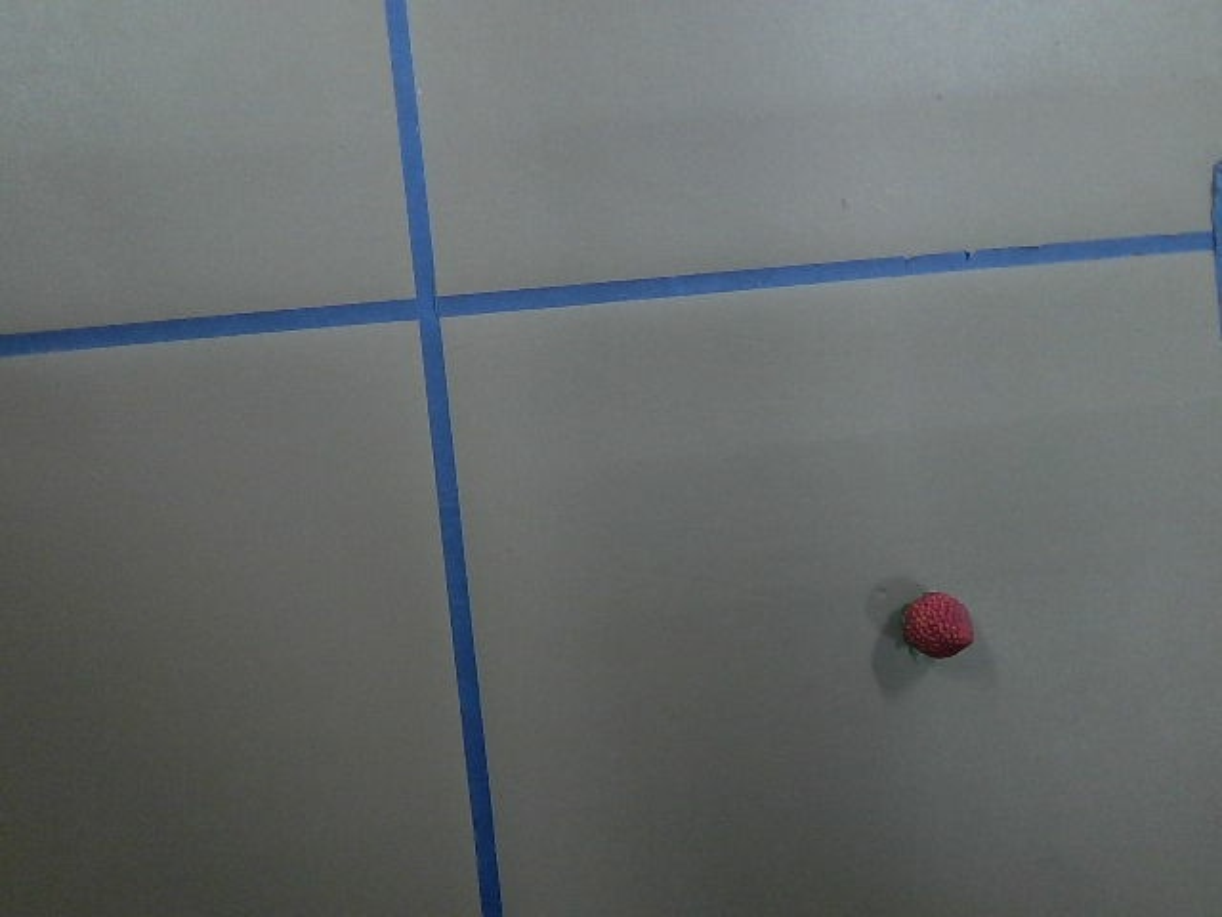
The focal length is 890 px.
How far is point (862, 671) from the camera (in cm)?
43.8
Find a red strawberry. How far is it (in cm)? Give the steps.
Pixel: (940, 631)
Endpoints: (904, 625), (970, 625)
Span in pixels = 970 - 904 = 66 px
Real span ≈ 3.0 cm
Distance = focal length * real span / span in pixels = 890 * 3.0 / 66 = 40.5 cm
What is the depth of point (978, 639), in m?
0.443
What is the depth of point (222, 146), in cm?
41.2
